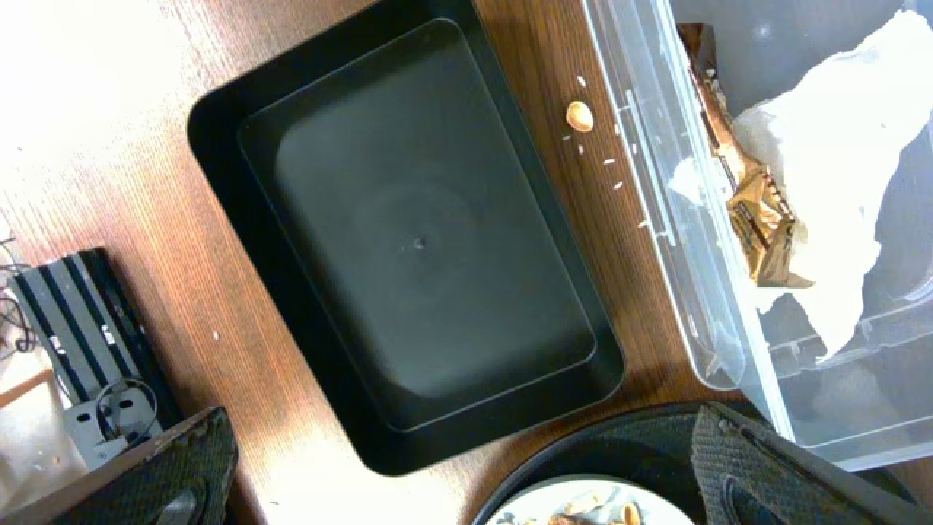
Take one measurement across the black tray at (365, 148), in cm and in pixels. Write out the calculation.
True size ≈ 27.6 cm
Opposite edges: (315, 37), (489, 439)
Size in pixels = √((489 − 315)² + (439 − 37)²) = 438 px
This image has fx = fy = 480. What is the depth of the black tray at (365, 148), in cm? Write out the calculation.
Distance = focal length × true size ÷ size in pixels = 480 × 27.6 ÷ 438 = 30.2 cm
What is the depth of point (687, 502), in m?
0.349
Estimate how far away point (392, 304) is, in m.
0.334
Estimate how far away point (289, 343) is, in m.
0.347
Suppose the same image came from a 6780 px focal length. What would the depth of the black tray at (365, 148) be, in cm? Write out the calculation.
Distance = focal length × true size ÷ size in pixels = 6780 × 27.6 ÷ 438 = 427.2 cm
